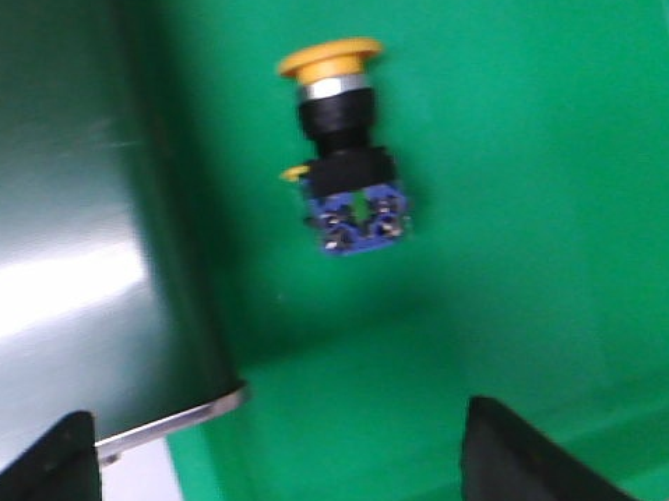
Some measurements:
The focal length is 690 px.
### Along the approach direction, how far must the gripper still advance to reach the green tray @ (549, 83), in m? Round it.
Estimated 0.19 meters.

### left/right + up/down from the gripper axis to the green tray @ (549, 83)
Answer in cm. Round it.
The gripper should go 11 centimeters right and 4 centimeters up.

